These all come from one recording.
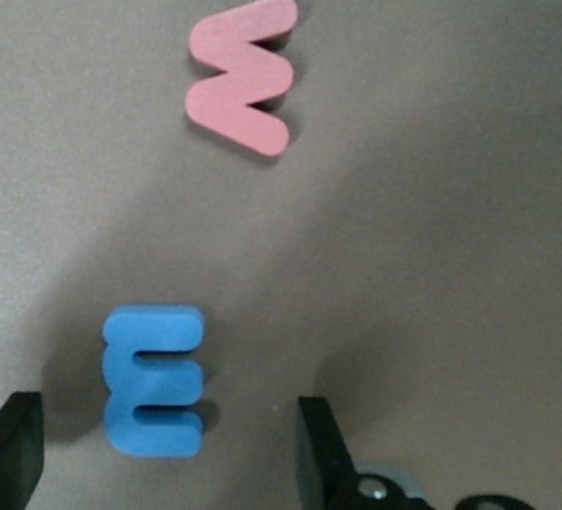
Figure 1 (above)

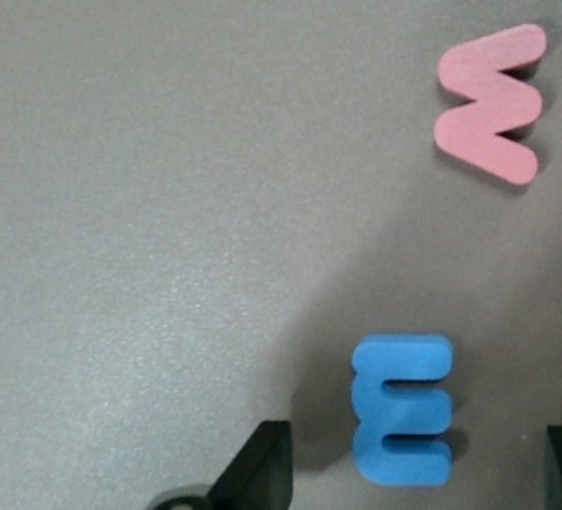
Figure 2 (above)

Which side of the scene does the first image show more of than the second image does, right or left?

right

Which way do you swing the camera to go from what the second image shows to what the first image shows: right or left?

right

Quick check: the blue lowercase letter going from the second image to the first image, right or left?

left

